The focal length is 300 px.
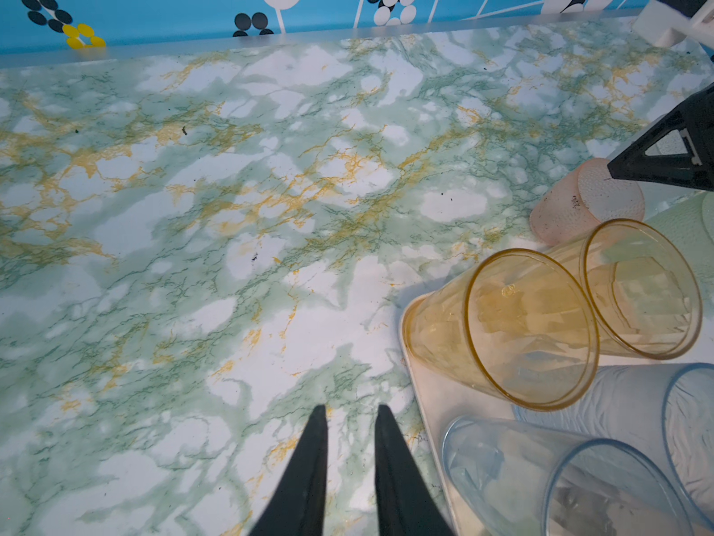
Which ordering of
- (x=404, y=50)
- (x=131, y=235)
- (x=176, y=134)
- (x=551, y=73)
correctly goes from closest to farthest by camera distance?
(x=131, y=235), (x=176, y=134), (x=404, y=50), (x=551, y=73)

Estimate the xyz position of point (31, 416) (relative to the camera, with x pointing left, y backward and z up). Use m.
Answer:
(0.259, -0.242, -0.109)

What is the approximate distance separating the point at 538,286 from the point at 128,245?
35.0 centimetres

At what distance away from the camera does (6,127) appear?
286mm

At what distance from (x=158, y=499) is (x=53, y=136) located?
0.34 metres

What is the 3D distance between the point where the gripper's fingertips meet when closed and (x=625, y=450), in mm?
165

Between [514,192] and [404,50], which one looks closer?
[514,192]

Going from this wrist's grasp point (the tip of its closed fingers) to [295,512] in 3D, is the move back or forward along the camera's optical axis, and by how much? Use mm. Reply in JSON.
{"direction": "back", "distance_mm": 37}

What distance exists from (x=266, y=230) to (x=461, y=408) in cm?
25.0

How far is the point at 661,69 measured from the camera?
472mm

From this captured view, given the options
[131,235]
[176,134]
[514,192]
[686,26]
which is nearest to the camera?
[686,26]

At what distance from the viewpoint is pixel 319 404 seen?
0.915ft

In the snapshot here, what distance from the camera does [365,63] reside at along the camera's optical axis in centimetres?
37.8

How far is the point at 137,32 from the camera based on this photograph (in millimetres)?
342

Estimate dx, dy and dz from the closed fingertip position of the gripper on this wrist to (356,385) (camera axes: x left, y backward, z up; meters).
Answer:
(-0.003, -0.191, -0.056)

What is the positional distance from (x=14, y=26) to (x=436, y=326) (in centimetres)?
52.4

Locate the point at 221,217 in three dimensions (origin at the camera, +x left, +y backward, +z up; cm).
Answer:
(13.9, -30.2, 4.9)

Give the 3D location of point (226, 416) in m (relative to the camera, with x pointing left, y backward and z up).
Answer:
(0.113, -0.264, -0.118)

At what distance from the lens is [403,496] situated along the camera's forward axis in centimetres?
6.5

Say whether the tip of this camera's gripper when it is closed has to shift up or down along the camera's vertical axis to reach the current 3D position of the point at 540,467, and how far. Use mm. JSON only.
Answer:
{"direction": "down", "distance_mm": 53}

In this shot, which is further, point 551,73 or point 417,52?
point 551,73

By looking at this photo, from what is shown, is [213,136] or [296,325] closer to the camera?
[296,325]

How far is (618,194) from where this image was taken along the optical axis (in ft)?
0.95

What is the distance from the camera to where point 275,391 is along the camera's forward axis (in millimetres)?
275

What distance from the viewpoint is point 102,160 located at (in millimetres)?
295

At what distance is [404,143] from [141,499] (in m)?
0.40

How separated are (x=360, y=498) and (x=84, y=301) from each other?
291mm
